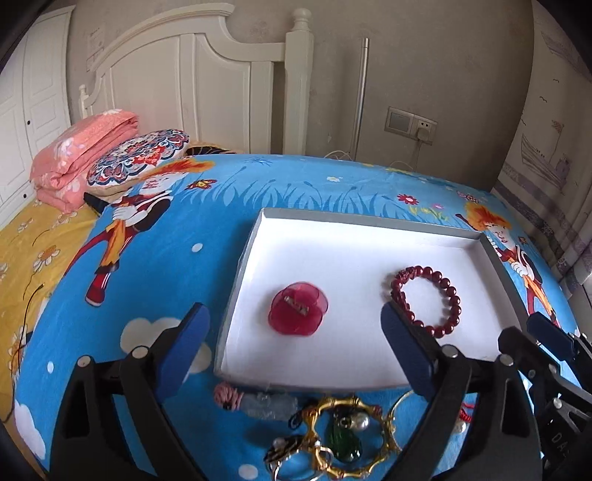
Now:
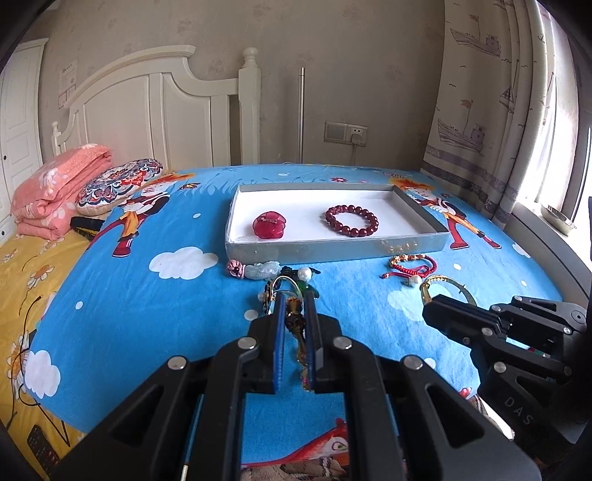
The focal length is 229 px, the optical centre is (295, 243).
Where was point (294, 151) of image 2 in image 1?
[349, 134]
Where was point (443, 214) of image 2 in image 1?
[523, 279]
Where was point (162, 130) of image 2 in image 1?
[193, 97]
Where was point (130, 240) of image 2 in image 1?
[108, 275]
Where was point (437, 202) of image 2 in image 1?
[517, 255]
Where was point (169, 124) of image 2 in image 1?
[201, 91]
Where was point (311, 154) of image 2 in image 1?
[368, 143]
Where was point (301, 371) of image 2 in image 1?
out of view
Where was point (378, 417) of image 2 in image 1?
on the gripper
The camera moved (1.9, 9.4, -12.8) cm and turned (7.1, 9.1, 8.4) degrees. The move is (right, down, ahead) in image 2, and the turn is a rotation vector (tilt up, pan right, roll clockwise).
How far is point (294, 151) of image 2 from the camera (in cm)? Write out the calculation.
Same point in image 1: (349, 134)
Lens distortion: too large to triangulate
Estimated depth ≈ 88.0 cm
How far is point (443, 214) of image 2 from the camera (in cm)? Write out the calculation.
Same point in image 1: (523, 279)
Lens distortion: too large to triangulate
Estimated depth ≈ 38.3 cm
